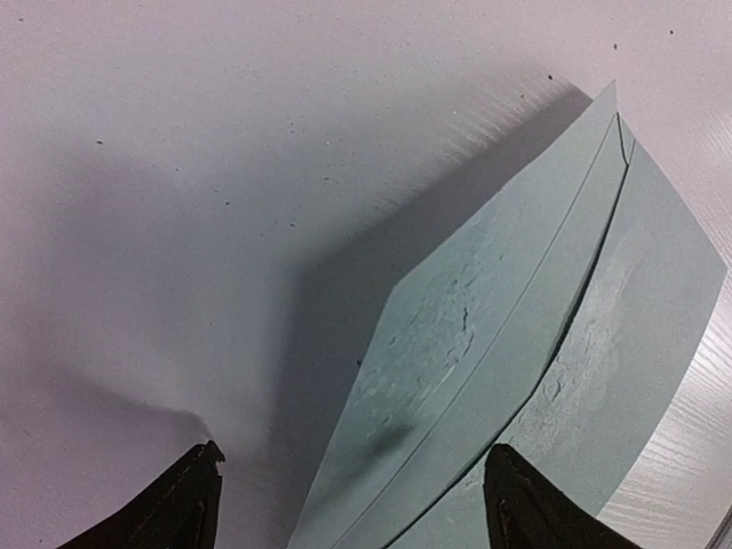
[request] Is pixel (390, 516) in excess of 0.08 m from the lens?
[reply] yes
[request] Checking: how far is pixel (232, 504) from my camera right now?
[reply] 0.109 m
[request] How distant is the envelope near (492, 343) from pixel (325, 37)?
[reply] 0.111 m
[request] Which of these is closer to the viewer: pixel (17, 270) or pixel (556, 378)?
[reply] pixel (17, 270)
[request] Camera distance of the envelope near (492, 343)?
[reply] 0.120 m
